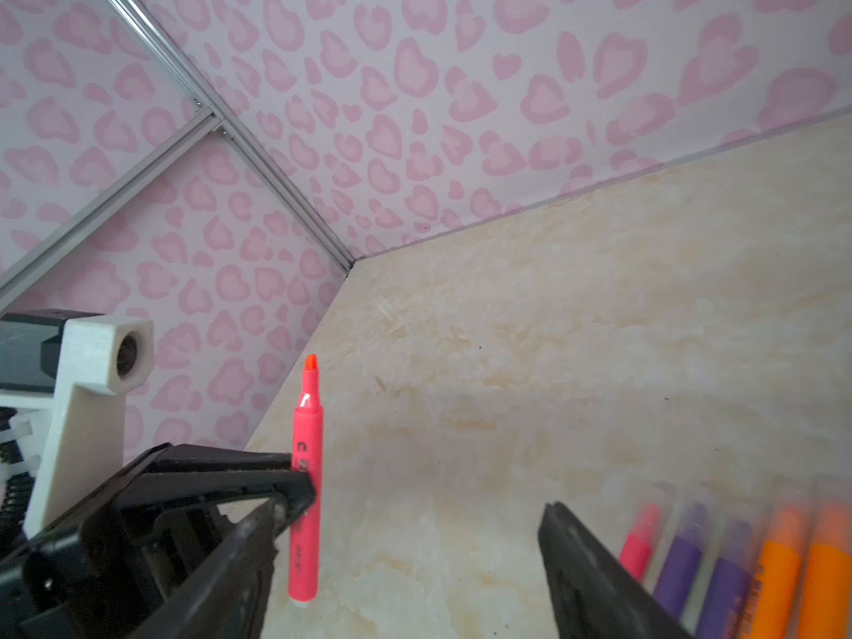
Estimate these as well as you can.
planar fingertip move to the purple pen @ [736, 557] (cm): right 20.1, then down 12.7
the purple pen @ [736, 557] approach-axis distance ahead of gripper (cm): 6.8
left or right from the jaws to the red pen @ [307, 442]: left
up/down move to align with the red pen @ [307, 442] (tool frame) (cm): down 4.1
